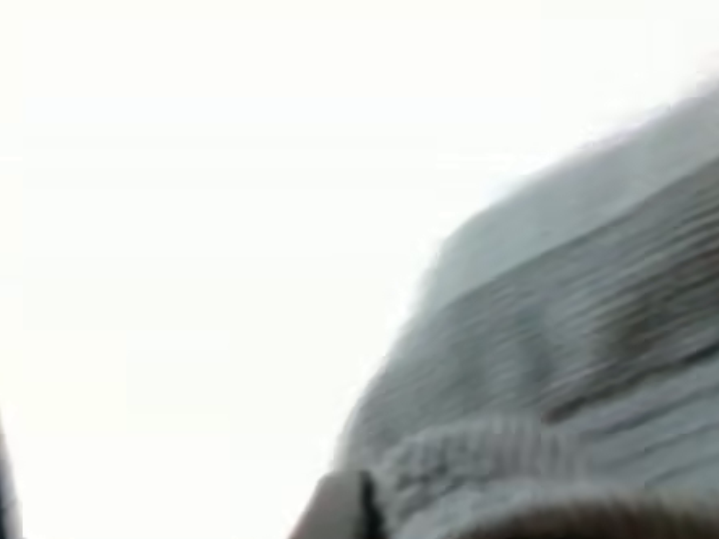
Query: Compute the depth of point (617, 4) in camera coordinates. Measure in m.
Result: approx. 0.20 m
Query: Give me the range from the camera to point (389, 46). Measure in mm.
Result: approx. 251 mm
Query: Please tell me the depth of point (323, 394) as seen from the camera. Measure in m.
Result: approx. 0.29 m
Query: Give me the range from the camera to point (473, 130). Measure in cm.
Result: approx. 23 cm
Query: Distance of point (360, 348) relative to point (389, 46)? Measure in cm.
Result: approx. 8 cm
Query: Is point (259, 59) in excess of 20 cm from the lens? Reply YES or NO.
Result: YES
